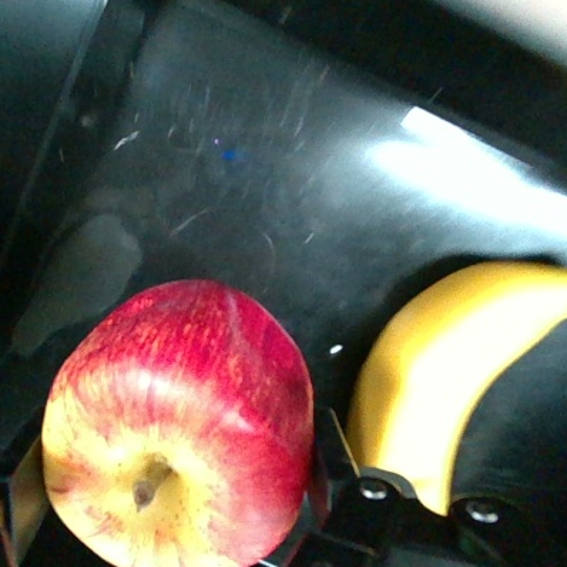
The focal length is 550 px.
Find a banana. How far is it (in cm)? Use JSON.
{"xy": [438, 355], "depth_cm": 20.2}
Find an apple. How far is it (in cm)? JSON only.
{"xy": [178, 426], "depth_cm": 11.1}
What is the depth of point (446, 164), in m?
0.22
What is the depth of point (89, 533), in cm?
12.2
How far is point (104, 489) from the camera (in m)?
0.12
